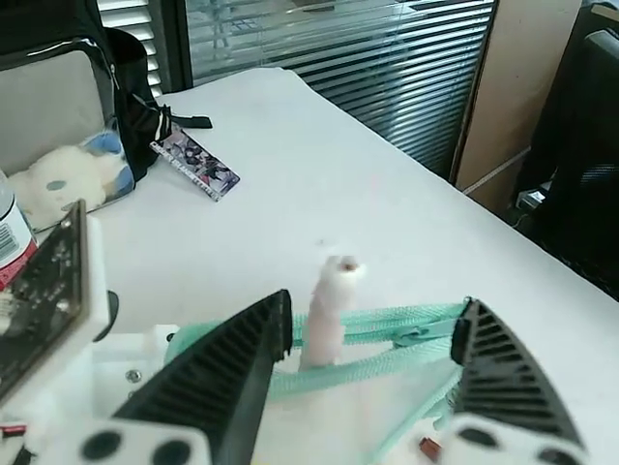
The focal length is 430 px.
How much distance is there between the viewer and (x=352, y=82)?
0.934 m

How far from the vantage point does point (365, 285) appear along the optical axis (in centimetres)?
44.5

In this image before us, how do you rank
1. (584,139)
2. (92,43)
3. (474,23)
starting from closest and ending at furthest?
(92,43), (584,139), (474,23)

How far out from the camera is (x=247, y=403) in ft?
0.305

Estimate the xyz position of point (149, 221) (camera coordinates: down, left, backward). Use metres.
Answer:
(-0.013, 0.185, -0.477)

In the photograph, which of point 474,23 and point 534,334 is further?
point 474,23

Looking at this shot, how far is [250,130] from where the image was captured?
624mm

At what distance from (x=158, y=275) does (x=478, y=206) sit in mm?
387

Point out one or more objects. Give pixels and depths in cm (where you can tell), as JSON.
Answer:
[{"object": "card", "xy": [194, 165], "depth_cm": 52.0}, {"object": "plush toy", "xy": [58, 174], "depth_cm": 41.4}, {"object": "pen", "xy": [328, 310]}]

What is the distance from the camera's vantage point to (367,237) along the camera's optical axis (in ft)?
1.620

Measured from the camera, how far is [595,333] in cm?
43.1

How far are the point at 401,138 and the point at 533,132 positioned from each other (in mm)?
458

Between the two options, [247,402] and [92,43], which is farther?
[92,43]

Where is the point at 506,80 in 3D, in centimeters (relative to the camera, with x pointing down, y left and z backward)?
(-36.1, -44.5, -104.2)

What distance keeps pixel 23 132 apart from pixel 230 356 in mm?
387

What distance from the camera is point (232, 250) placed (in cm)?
46.0

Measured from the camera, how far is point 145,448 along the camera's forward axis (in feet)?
0.230

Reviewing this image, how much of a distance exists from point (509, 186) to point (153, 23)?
116.7cm
